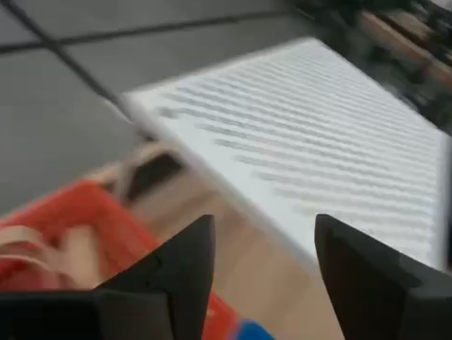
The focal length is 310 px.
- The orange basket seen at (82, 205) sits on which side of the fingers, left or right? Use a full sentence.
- Horizontally, the orange basket is offset from the gripper to the left.
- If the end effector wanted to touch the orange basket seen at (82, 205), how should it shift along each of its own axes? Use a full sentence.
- Shift 12.9 cm to the left, 4.5 cm down and 10.9 cm forward.
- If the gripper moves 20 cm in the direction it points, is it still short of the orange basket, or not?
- No
